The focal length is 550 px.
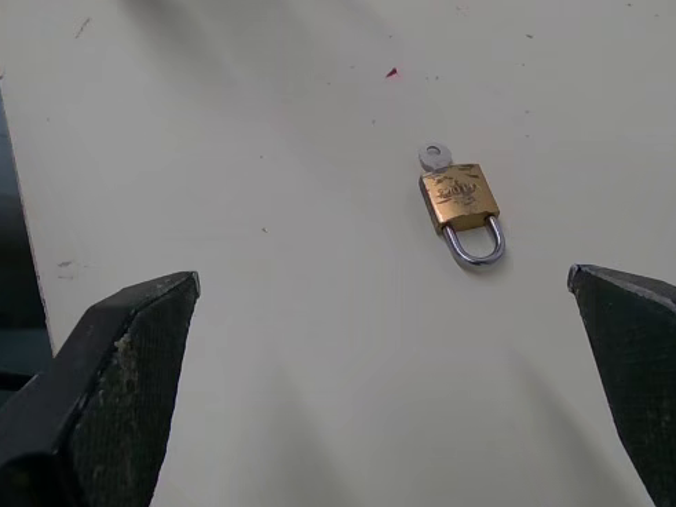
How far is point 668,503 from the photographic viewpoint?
0.075 m

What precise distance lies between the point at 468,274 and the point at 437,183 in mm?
35

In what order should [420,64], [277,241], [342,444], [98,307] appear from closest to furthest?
1. [98,307]
2. [342,444]
3. [277,241]
4. [420,64]

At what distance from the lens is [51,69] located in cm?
24.2

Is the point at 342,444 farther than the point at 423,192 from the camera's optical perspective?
No

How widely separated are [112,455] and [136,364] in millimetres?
12

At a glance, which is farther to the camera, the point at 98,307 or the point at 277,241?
the point at 277,241

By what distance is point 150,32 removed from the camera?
25.3 cm

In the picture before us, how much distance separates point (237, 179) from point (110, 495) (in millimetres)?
157

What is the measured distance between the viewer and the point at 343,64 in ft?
0.794

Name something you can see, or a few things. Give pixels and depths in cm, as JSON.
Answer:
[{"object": "key", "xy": [432, 154], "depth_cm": 21.6}]

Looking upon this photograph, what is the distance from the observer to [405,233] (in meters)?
0.200

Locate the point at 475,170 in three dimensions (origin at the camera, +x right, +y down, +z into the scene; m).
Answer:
(0.051, -0.031, 0.201)

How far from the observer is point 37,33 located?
25.3cm

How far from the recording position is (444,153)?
0.703ft

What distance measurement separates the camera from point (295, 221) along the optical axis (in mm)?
202

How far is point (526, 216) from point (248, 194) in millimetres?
106

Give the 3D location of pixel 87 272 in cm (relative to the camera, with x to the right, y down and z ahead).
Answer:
(-9.0, 0.7, 19.3)
